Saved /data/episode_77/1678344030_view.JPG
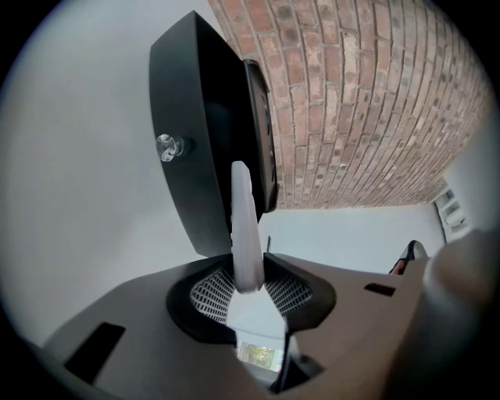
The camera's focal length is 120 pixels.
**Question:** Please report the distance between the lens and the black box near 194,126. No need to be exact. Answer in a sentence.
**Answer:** The depth at the black box near 194,126 is 6 cm.

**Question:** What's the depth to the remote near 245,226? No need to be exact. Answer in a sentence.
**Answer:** The photo places the remote near 245,226 at a depth of 11 cm.

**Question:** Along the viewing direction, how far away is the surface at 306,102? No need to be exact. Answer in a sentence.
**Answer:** The distance from the camera to the surface at 306,102 is 31 cm.

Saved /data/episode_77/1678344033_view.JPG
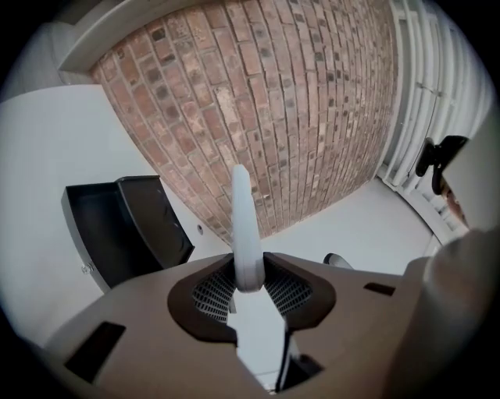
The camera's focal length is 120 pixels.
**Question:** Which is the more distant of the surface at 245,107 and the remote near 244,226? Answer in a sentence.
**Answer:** Of the surface at 245,107 and the remote near 244,226, the more remote from the camera is the surface at 245,107.

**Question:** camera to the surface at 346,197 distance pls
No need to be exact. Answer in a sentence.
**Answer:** From the lens, the surface at 346,197 is about 105 cm away.

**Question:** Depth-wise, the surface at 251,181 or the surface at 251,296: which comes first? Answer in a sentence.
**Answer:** In this photo, of the surface at 251,181 and the surface at 251,296, the one closer to the camera is the surface at 251,181.

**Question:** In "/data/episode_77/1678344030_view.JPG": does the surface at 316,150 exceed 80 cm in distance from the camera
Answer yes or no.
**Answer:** no

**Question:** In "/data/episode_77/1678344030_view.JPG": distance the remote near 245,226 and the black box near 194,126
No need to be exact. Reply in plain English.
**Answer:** Straight-line distance, the remote near 245,226 to the black box near 194,126: 9 cm.

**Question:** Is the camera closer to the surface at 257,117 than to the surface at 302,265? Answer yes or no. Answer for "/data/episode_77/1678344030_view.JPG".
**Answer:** no

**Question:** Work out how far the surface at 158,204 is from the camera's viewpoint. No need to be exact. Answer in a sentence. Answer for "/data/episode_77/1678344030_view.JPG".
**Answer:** The depth of the surface at 158,204 is 9 cm.

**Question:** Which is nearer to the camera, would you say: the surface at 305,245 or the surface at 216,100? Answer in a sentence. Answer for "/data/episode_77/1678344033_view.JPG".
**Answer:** In the depth comparison of the surface at 305,245 and the surface at 216,100, the closer one is the surface at 216,100.

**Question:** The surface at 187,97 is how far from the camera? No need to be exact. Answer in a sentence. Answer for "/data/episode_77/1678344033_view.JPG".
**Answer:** From where the picture was taken, the surface at 187,97 is about 27 cm away.

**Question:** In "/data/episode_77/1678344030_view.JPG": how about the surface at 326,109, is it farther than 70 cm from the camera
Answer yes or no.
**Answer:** no

